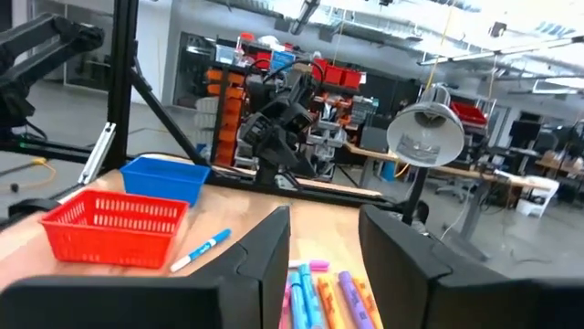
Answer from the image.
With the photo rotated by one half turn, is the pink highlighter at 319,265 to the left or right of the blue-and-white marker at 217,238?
Left.
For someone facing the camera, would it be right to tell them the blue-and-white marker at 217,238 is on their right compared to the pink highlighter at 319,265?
Yes.
